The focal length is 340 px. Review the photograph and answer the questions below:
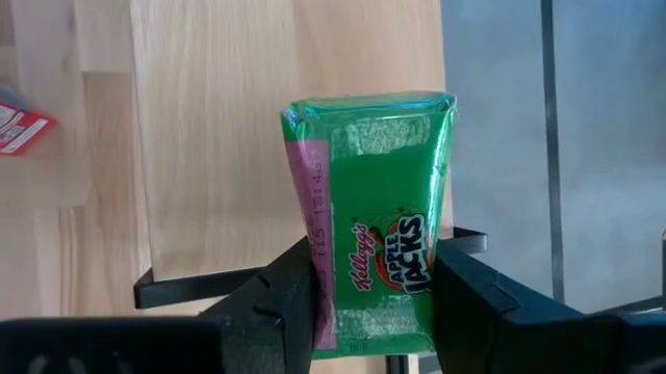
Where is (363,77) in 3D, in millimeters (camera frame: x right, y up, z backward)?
(15, 72, -221)

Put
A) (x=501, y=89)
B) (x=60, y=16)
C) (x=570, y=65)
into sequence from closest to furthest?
(x=60, y=16) < (x=501, y=89) < (x=570, y=65)

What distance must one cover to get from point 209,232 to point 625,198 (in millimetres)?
2289

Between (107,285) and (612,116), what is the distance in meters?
2.247

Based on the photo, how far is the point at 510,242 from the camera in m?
1.561

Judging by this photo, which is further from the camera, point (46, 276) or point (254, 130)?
point (46, 276)

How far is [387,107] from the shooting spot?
3.03 inches

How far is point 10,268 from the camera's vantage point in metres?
0.282

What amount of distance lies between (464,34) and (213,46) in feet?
4.972

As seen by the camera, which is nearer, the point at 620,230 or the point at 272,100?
the point at 272,100

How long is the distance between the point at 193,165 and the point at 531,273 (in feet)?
5.858

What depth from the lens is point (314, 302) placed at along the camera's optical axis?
87 mm

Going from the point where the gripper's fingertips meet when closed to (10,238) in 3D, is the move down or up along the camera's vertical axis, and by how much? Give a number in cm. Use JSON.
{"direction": "down", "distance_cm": 2.4}

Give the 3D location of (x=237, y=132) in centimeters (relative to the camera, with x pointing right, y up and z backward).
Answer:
(-6.0, 3.2, -19.7)

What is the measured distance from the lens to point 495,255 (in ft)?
5.039

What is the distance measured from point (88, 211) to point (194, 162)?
182 millimetres

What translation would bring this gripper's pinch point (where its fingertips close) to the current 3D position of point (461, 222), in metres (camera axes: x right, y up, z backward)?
(0.519, -0.136, -1.361)

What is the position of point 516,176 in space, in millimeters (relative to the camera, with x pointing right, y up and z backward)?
(820, 53, -1562)

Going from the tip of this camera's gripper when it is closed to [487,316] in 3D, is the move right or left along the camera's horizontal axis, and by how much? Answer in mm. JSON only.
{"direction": "right", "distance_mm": 16}

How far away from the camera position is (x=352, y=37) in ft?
0.714

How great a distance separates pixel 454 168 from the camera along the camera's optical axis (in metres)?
1.452

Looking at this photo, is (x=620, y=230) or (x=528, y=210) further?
(x=620, y=230)

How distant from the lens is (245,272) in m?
0.171

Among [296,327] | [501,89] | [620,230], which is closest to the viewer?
[296,327]

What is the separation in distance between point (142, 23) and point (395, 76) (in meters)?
0.153

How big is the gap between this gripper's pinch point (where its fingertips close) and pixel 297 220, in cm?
10.7

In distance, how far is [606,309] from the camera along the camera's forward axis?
1777mm
